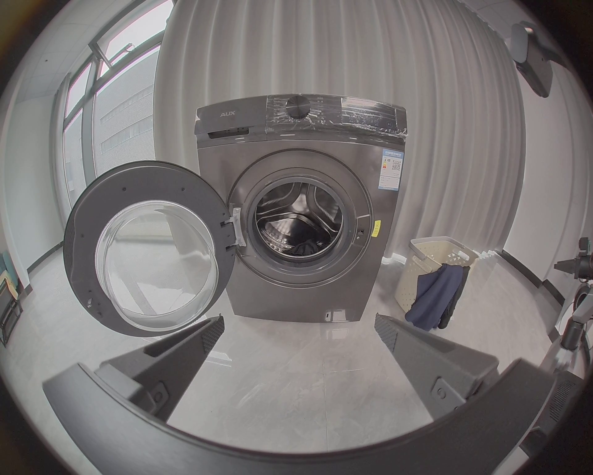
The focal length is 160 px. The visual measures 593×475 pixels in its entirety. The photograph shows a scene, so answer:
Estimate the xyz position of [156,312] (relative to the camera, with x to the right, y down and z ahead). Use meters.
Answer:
(-0.359, 0.194, 0.304)

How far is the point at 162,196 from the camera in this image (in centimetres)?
27.7

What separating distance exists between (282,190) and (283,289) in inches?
16.66

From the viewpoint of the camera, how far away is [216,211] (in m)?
0.395

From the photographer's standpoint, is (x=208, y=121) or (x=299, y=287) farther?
(x=299, y=287)

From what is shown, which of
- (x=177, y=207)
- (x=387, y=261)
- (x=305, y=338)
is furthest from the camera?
(x=387, y=261)

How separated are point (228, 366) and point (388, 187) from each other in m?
0.827

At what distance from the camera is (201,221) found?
0.369 meters

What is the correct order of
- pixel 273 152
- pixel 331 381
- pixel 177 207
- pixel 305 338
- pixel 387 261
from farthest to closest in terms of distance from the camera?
1. pixel 387 261
2. pixel 305 338
3. pixel 331 381
4. pixel 273 152
5. pixel 177 207

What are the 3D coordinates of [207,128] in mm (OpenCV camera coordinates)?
(-241, -294, 348)

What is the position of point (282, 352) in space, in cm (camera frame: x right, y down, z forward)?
(-5.7, 46.5, 55.9)

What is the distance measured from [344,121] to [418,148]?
86.3 centimetres

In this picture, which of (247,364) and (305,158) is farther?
(247,364)

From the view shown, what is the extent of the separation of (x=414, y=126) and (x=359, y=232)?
877 millimetres

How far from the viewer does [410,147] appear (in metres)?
0.782

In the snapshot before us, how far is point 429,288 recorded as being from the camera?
51.5 centimetres

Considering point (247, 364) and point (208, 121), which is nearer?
point (208, 121)

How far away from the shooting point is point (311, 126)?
1.127 feet

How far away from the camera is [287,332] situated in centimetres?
64.2

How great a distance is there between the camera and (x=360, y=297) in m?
0.592

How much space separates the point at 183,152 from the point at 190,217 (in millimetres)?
814

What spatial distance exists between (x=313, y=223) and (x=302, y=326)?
490 millimetres

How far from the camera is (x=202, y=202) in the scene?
35.6cm
